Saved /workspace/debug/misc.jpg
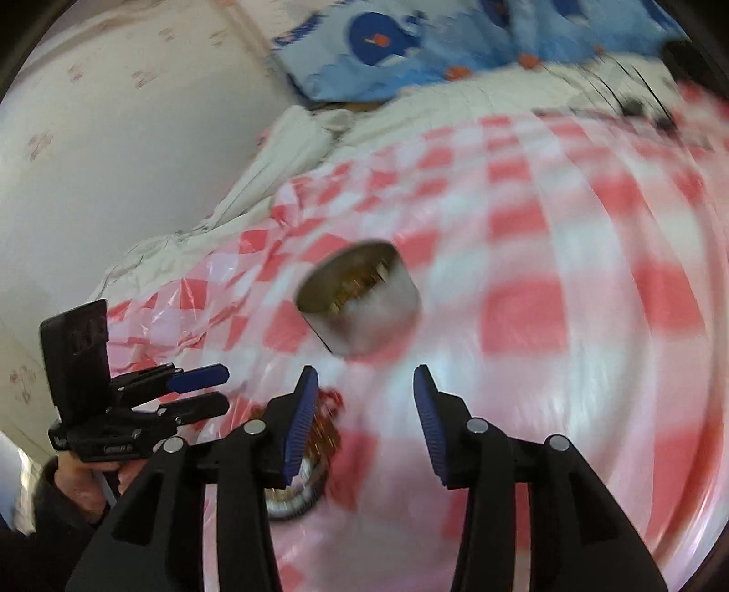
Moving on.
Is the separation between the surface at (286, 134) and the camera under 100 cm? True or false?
true
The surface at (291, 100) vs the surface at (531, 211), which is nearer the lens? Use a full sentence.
Looking at the surface at (291, 100) and the surface at (531, 211), the camera sits closer to the surface at (531, 211).
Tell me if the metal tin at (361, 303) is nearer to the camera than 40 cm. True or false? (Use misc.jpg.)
true
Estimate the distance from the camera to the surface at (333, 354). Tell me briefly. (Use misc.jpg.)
The depth at the surface at (333, 354) is 24.2 cm.
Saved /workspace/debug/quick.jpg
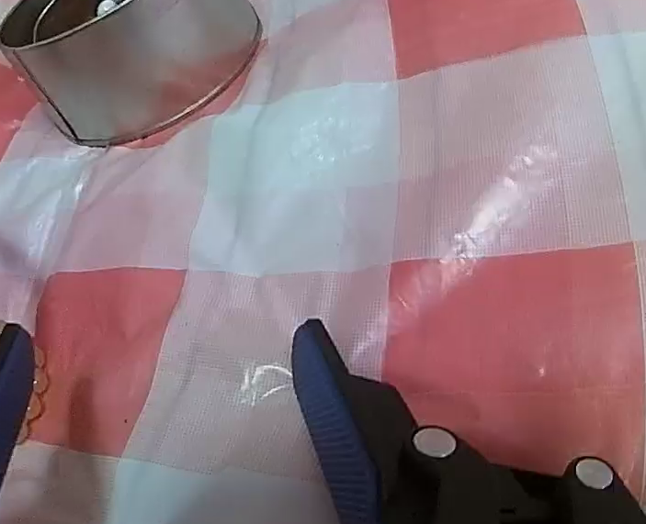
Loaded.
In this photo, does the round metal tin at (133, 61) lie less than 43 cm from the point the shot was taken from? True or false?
true
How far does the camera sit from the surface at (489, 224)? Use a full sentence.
In camera coordinates, the surface at (489, 224) has a depth of 12.5 cm.
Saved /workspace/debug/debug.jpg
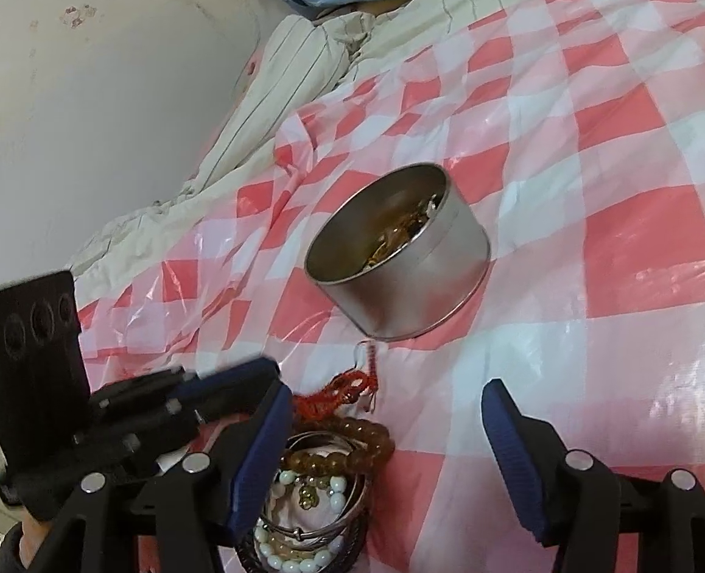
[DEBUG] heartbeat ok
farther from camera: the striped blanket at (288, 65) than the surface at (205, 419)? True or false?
true
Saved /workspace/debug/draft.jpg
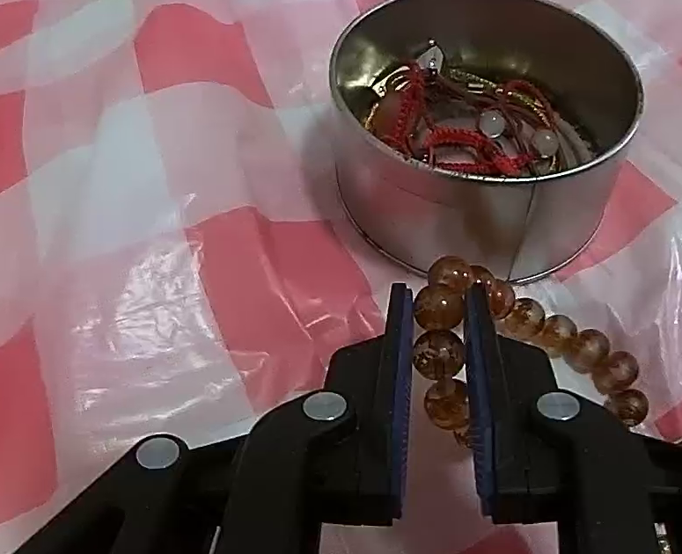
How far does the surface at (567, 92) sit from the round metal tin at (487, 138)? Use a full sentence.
The distance of the round metal tin at (487, 138) from the surface at (567, 92) is about 3.7 cm.
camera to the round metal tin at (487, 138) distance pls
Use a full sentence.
From the viewpoint of this photo, the round metal tin at (487, 138) is 18.5 cm away.
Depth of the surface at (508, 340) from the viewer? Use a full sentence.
Along the camera's viewing axis, the surface at (508, 340) is 10.2 cm out.
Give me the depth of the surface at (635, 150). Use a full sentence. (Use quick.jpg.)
Seen from the camera, the surface at (635, 150) lies at a depth of 11.7 cm.
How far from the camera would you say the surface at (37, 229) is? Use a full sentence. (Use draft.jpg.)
From the look of it, the surface at (37, 229) is 15.9 cm from the camera.
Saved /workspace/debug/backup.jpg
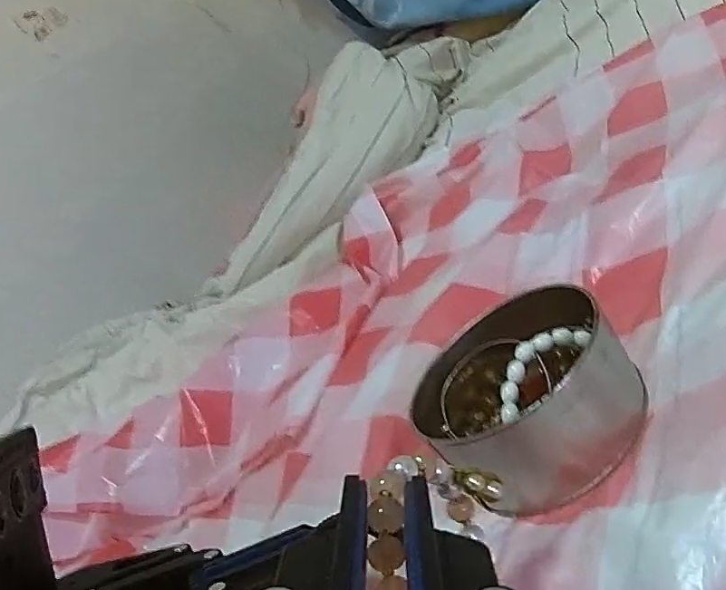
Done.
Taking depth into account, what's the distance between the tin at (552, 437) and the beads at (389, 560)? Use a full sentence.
A straight line from the tin at (552, 437) to the beads at (389, 560) would be 10.1 cm long.
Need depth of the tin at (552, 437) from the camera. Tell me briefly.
The tin at (552, 437) sits 19.4 cm from the camera.
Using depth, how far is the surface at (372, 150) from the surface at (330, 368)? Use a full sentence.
Between the surface at (372, 150) and the surface at (330, 368), the distance is 47.1 cm.
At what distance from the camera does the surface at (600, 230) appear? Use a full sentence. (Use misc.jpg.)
The distance from the camera to the surface at (600, 230) comes out to 15.2 cm.
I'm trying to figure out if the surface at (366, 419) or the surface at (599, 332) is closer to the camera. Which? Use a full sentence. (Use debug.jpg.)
Measured from the camera, the closer of the surface at (366, 419) and the surface at (599, 332) is the surface at (599, 332).
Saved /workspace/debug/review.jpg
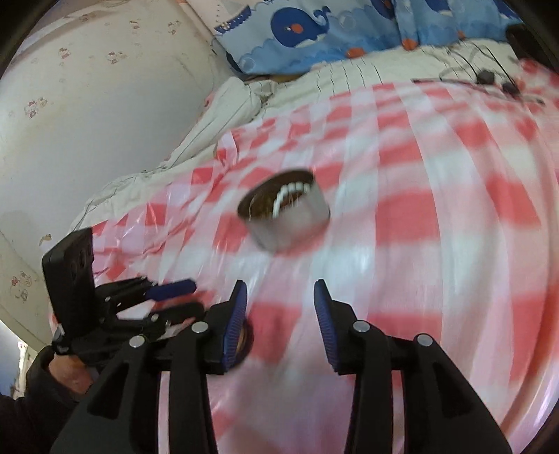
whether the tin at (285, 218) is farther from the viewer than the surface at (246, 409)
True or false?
true
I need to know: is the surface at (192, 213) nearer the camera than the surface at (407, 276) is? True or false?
false
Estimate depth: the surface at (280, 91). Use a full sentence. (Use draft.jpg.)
The camera is separated from the surface at (280, 91) by 20.6 cm.
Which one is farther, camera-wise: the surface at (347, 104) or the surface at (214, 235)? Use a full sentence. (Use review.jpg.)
Checking the surface at (347, 104) against the surface at (214, 235), the farther from the camera turns out to be the surface at (347, 104).
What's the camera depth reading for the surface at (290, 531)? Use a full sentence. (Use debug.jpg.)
The distance from the camera to the surface at (290, 531) comes out to 14.4 cm.
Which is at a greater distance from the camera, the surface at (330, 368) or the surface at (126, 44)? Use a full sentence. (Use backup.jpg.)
Looking at the surface at (330, 368) and the surface at (126, 44), the one further back is the surface at (126, 44).
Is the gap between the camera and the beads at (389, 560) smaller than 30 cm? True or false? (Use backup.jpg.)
true
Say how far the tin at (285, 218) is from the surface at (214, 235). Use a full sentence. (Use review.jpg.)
A straight line from the tin at (285, 218) to the surface at (214, 235) would be 13.0 cm long.
